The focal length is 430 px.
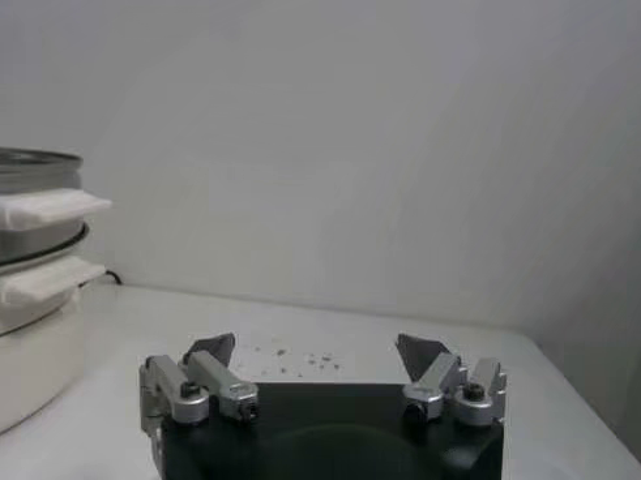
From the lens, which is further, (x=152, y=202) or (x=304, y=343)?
(x=152, y=202)

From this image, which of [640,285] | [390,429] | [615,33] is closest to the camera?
[390,429]

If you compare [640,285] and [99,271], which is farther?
[640,285]

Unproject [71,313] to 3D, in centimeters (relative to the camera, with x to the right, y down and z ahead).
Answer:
(-24.0, 7.1, 40.1)

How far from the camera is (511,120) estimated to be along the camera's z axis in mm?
579

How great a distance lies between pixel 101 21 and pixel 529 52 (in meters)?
0.590

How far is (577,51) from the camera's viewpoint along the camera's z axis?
21.82 inches

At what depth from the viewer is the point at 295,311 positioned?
25.51 inches

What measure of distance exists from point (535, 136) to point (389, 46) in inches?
8.84

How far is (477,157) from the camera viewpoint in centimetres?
59.4

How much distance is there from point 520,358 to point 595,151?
0.284 metres

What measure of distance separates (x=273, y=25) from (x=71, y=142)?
0.361 metres

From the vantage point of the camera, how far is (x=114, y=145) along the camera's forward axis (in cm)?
64.9

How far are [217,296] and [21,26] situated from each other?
50.1cm

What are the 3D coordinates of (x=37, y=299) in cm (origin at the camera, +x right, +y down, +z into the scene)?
(-20.7, 4.3, 30.2)

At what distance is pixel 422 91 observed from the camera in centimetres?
58.3

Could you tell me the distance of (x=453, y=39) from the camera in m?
0.564

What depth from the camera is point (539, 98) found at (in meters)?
0.570

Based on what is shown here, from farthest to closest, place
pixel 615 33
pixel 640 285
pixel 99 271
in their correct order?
pixel 640 285 > pixel 615 33 > pixel 99 271

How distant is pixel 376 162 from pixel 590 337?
396mm

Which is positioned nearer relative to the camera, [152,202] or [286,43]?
[286,43]

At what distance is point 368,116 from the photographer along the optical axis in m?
0.597

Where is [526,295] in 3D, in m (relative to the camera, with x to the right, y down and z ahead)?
(0.293, 0.079, 0.630)
